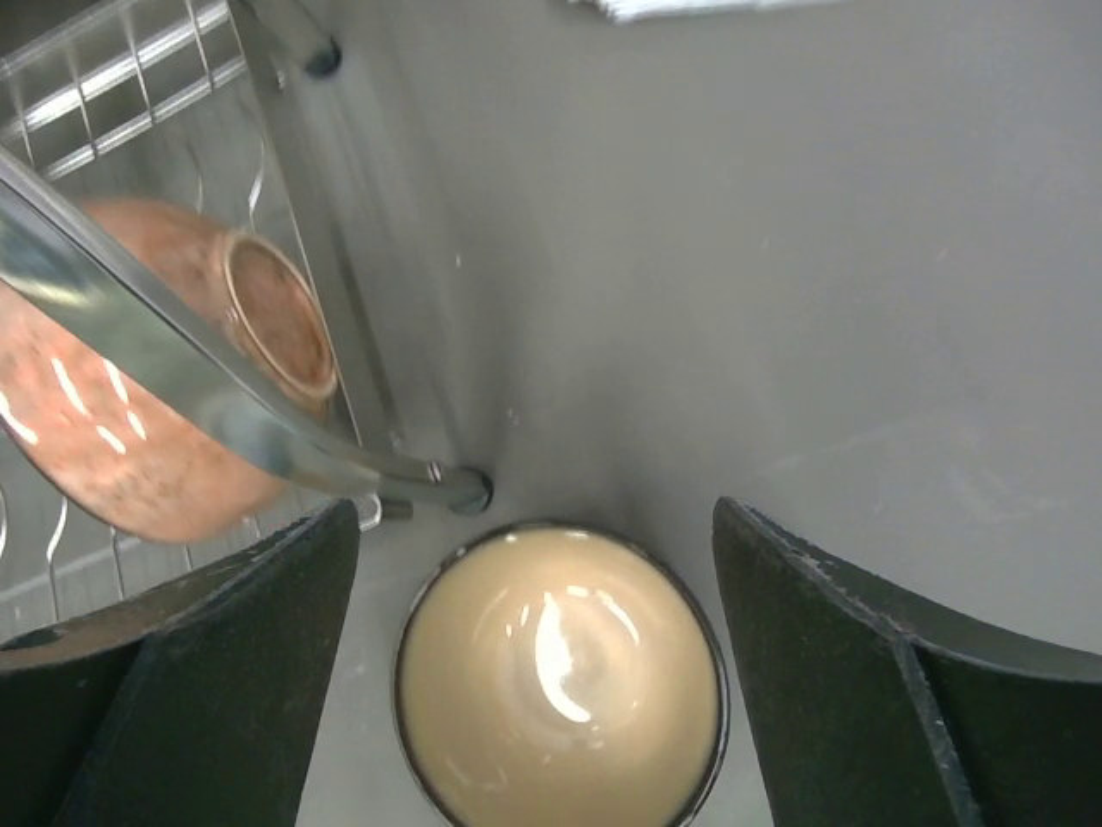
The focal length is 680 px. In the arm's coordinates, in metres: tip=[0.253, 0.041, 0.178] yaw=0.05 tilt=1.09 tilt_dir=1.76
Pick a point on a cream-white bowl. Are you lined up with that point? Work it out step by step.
Cream-white bowl: at (560, 681)
Where the gripper would land if lowered vertically: (630, 532)
Offset right in the image ~ -0.030 m
Offset up in the image ~ -0.063 m
Image right, in the arm's axes = (cos(yaw), sin(yaw)) = (cos(0.05), sin(0.05)) = (0.999, 0.050)
Image up, in the arm's axes = (-sin(yaw), cos(yaw)) = (-0.050, 0.999)
Move = offset right * image right + offset up * image up = -0.030 * (0.999, 0.050) + (-0.063) * (-0.050, 0.999) = (-0.027, -0.064) m
Target = tip + move = (0.253, 0.041) + (-0.027, -0.064) = (0.226, -0.023) m
Distance to move = sqrt((-0.027)**2 + (-0.064)**2) = 0.069 m
Lined up (within 0.02 m)? 0.069 >= 0.02, so no
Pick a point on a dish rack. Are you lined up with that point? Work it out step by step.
Dish rack: at (135, 102)
Where the gripper would land if lowered vertically: (630, 532)
Offset right in the image ~ -0.287 m
Offset up in the image ~ 0.254 m
Image right, in the arm's axes = (cos(yaw), sin(yaw)) = (cos(0.05), sin(0.05)) = (0.999, 0.050)
Image up, in the arm's axes = (-sin(yaw), cos(yaw)) = (-0.050, 0.999)
Move = offset right * image right + offset up * image up = -0.287 * (0.999, 0.050) + 0.254 * (-0.050, 0.999) = (-0.299, 0.239) m
Target = tip + move = (0.253, 0.041) + (-0.299, 0.239) = (-0.046, 0.280) m
Distance to move = sqrt((-0.299)**2 + 0.239**2) = 0.383 m
Lined up (within 0.02 m)? 0.383 >= 0.02, so no
